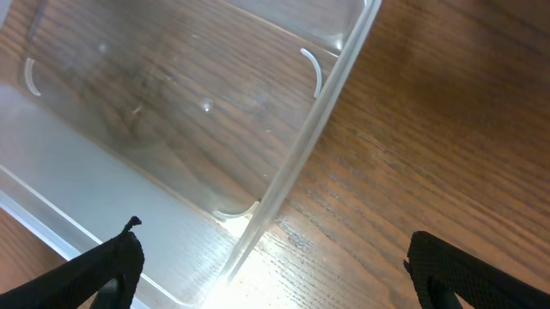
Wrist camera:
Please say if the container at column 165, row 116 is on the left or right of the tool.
left
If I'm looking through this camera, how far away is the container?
23.8cm
